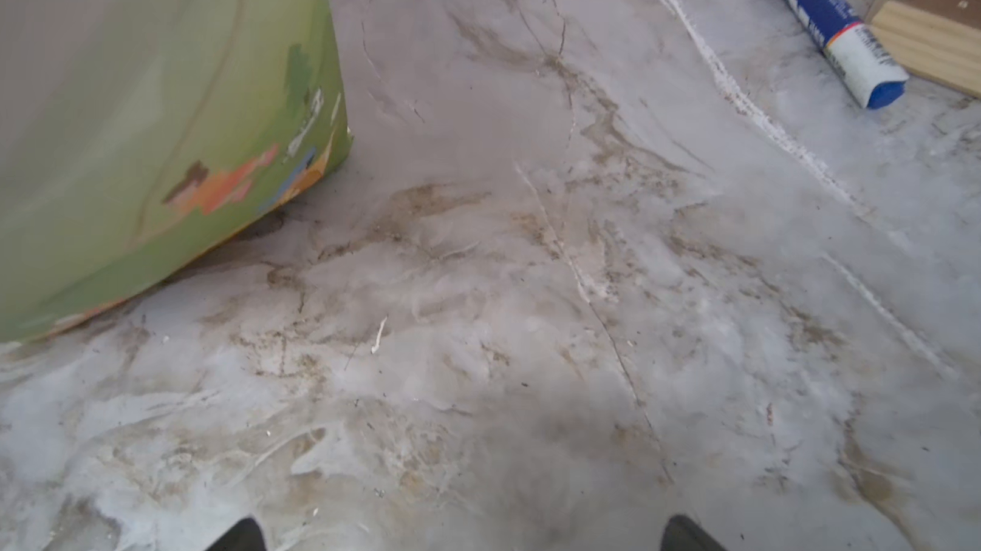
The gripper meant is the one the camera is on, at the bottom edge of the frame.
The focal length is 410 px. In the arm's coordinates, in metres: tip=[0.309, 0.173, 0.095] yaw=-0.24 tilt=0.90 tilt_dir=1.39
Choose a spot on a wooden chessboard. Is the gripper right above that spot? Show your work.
Wooden chessboard: at (940, 3)
Going straight down, the gripper lands at: (479, 527)
Offset right in the picture ~ 0.247 m
Offset up in the picture ~ 0.235 m
Picture right, in the arm's axes = (cos(yaw), sin(yaw)) = (cos(-0.24), sin(-0.24)) = (0.971, -0.238)
Picture up, in the arm's axes = (-sin(yaw), cos(yaw)) = (0.238, 0.971)
Move = offset right * picture right + offset up * picture up = 0.247 * (0.971, -0.238) + 0.235 * (0.238, 0.971) = (0.296, 0.169) m
Target = tip + move = (0.309, 0.173) + (0.296, 0.169) = (0.605, 0.342) m
Distance to move = sqrt(0.296**2 + 0.169**2) = 0.341 m
Lined up (within 0.02 m)? 0.341 >= 0.02, so no
